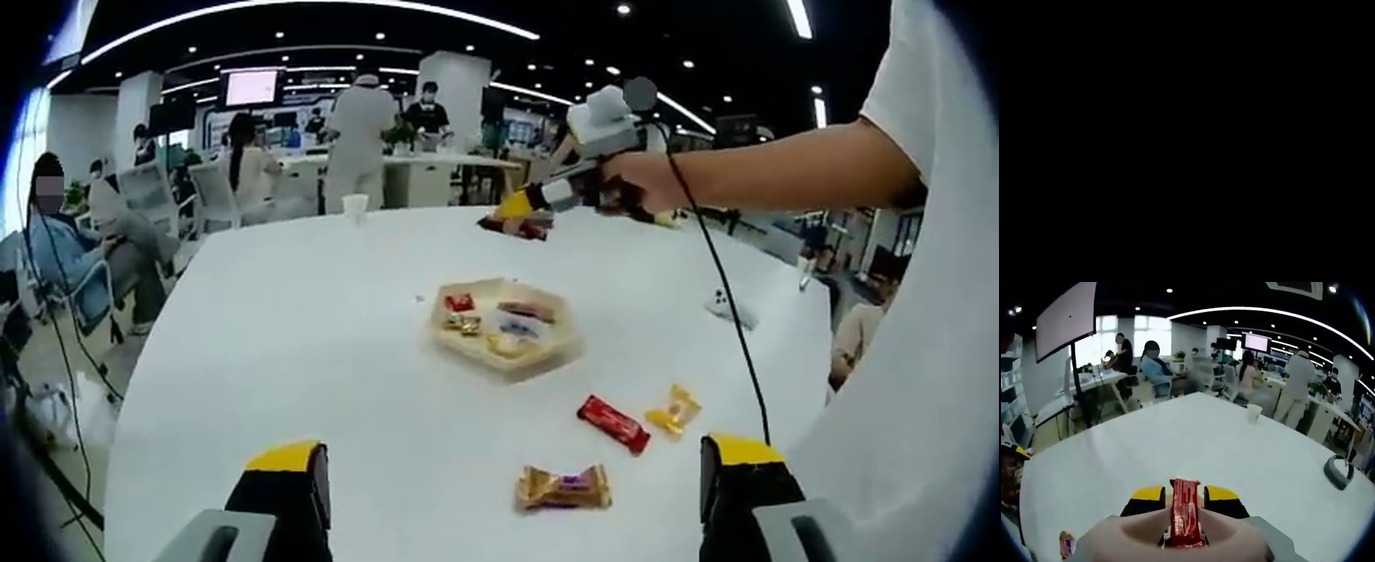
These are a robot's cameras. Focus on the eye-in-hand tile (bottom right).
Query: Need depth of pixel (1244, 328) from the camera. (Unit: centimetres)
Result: 430.2 cm, roughly.
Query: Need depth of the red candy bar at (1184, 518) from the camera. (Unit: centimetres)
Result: 8.5 cm, roughly.
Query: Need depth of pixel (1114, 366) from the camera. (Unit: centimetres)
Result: 220.9 cm, roughly.
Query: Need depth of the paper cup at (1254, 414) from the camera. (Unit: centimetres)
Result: 56.4 cm, roughly.
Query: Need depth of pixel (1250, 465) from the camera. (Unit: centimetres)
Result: 36.1 cm, roughly.
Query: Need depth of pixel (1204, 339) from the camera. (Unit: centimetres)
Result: 551.2 cm, roughly.
